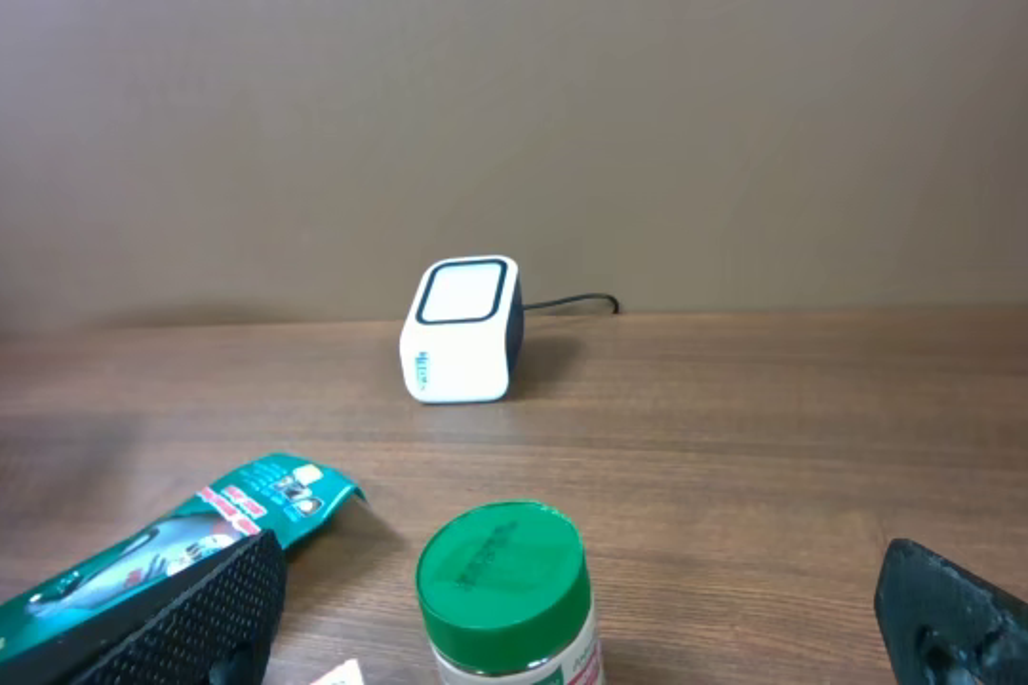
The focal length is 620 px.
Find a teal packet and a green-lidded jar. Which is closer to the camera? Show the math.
Teal packet: pixel (278, 495), depth ≈ 36.9 cm
Green-lidded jar: pixel (503, 579), depth ≈ 22.6 cm
Comparison: 22.6 < 36.9
Answer: green-lidded jar
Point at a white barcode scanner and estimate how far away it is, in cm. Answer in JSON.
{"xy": [461, 335], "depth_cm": 49.7}
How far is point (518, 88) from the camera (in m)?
0.559
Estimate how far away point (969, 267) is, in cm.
55.4
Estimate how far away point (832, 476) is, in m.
0.383
